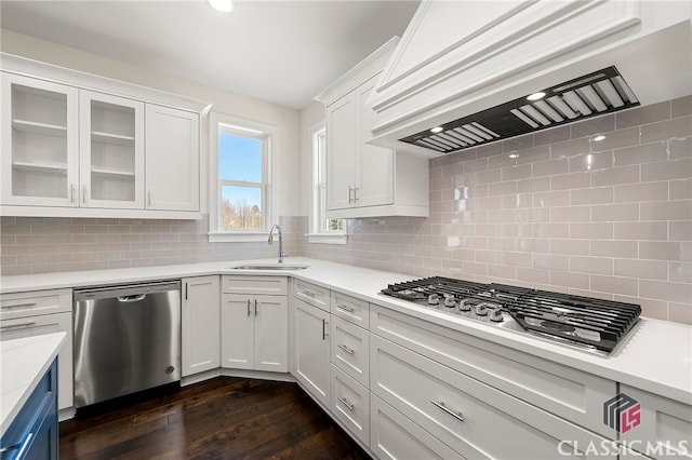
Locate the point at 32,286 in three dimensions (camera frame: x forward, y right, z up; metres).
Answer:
(1.87, -1.98, -0.36)

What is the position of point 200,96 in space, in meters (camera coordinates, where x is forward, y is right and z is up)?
(3.05, -1.50, 1.37)

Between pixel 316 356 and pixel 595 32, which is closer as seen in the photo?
pixel 595 32

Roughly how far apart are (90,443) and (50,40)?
2.98 meters

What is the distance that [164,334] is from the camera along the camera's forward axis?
2.30 metres

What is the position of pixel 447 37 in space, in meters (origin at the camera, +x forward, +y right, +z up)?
(1.35, 0.46, 0.88)

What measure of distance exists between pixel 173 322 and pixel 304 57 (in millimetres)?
2462

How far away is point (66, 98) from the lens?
2.23 m

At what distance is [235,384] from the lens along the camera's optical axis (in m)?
2.48

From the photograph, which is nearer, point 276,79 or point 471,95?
point 471,95

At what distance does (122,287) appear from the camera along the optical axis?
216cm

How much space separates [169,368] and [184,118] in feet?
7.03

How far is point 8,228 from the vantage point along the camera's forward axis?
2232 millimetres

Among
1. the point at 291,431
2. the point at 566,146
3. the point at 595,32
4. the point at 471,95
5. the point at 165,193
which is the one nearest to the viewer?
the point at 595,32

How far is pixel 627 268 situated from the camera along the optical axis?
51.1 inches

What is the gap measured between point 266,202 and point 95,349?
2060 mm

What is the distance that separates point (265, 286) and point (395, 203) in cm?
133

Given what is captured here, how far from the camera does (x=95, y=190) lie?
2.40 meters

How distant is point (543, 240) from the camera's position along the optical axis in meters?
1.57

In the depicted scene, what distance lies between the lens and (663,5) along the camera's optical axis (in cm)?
79

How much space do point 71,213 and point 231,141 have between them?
5.29 ft

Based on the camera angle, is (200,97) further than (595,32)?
Yes

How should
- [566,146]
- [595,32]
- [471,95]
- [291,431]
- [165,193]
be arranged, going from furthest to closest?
[165,193], [291,431], [566,146], [471,95], [595,32]
